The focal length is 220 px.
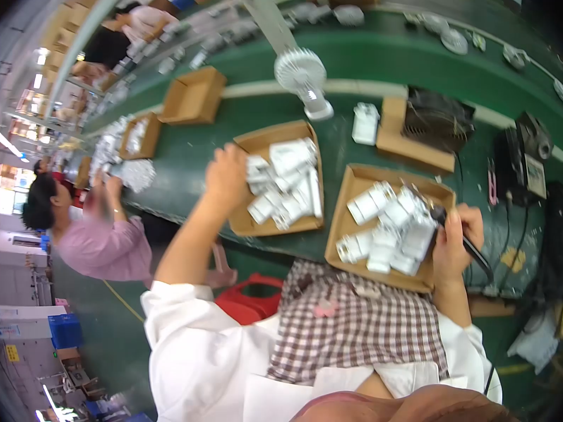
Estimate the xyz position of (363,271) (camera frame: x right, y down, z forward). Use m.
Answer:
(0.156, 0.113, 0.379)

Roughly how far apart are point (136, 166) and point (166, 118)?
0.26 m

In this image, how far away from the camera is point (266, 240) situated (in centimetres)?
49.2

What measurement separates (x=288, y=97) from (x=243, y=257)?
1.01 meters

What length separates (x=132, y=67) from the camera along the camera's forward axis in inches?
49.14

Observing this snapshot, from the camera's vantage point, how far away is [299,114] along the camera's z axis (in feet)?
1.99

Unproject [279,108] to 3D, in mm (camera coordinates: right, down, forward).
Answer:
(-4, -302, 595)

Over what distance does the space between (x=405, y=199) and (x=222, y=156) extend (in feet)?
1.18

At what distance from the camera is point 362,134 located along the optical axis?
1.388ft

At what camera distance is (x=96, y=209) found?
66.7cm

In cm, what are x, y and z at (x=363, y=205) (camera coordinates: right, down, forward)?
(16.1, -1.1, 40.8)

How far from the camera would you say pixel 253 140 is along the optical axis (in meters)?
0.47

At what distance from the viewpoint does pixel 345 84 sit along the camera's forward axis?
45.1 centimetres

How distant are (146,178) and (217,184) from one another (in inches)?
20.16

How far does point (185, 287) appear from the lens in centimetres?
31.1

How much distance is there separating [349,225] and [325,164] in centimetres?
14.3

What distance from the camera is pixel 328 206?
43.8 cm

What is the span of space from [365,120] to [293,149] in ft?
0.58
